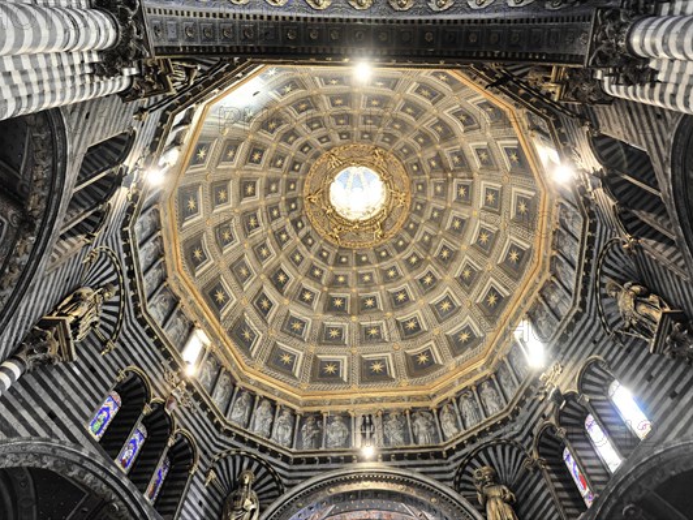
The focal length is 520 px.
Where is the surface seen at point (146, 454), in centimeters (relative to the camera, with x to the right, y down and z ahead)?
(-730, 709, 1902)

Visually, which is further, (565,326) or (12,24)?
(565,326)

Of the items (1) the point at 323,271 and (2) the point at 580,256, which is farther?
(1) the point at 323,271

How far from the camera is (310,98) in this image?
27594 millimetres

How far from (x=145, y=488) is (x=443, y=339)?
16122 mm

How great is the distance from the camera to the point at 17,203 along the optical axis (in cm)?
1392

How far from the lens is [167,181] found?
22266mm

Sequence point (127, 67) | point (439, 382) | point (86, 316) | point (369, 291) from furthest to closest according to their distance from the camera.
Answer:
point (369, 291) → point (439, 382) → point (86, 316) → point (127, 67)

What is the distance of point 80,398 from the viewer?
1662 centimetres

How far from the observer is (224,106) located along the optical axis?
23.1 metres

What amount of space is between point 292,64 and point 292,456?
1597cm

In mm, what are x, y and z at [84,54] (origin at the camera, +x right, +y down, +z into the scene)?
(-5877, -4608, 11657)

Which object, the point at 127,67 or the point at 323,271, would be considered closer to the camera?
the point at 127,67

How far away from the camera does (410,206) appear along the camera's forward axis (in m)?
31.3

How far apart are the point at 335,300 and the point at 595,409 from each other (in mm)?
15785

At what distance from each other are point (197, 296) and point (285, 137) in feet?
33.9

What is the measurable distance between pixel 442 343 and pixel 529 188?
9.14 meters

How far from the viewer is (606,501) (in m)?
15.9

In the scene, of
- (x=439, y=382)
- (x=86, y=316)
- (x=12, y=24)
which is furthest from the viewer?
(x=439, y=382)

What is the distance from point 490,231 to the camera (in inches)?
1098

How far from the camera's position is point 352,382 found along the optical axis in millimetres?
27046

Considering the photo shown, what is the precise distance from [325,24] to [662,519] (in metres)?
17.9

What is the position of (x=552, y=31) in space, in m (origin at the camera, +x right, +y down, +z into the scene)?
(5.79, -6.39, 14.60)
